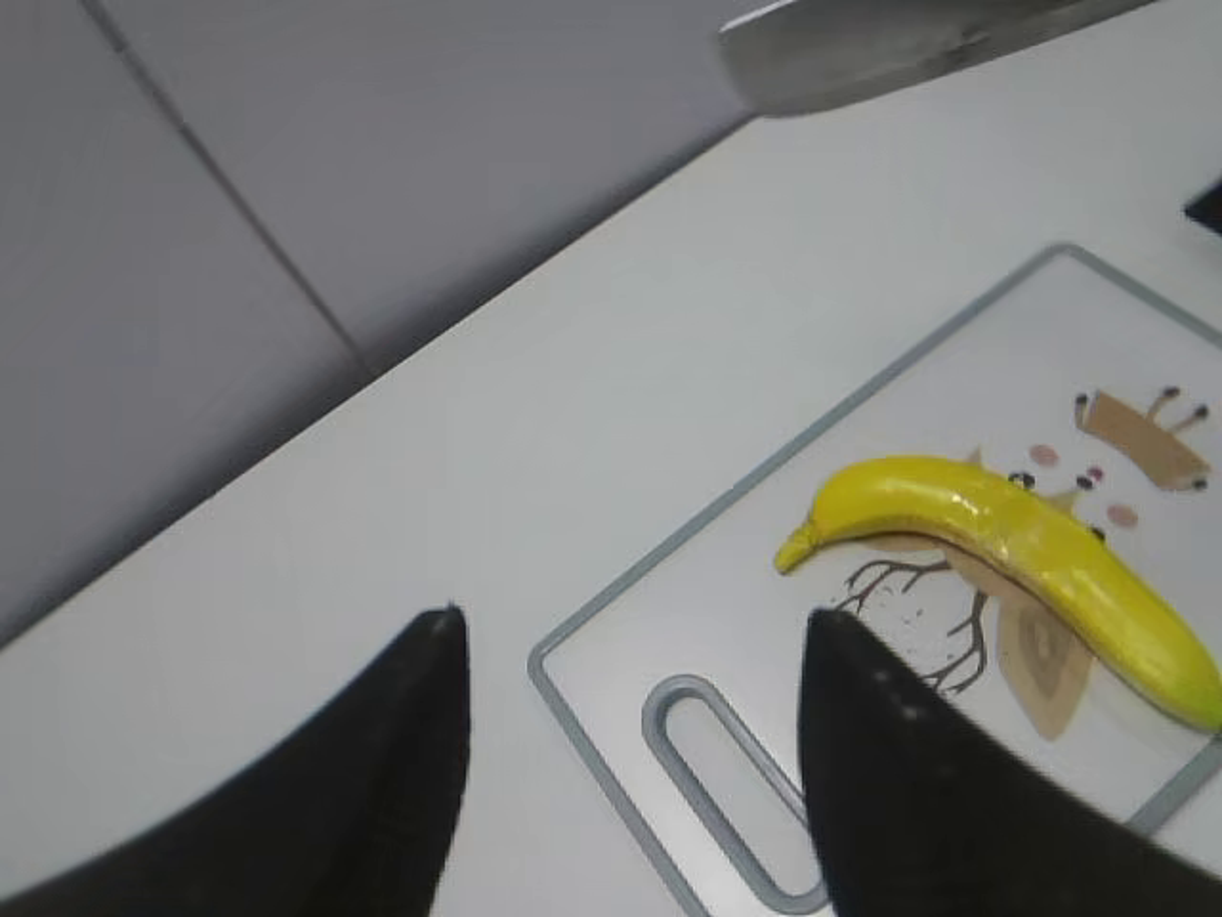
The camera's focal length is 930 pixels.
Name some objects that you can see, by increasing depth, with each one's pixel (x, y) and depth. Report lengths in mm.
- yellow banana: [974, 509], 408 mm
- white cutting board: [1003, 381], 471 mm

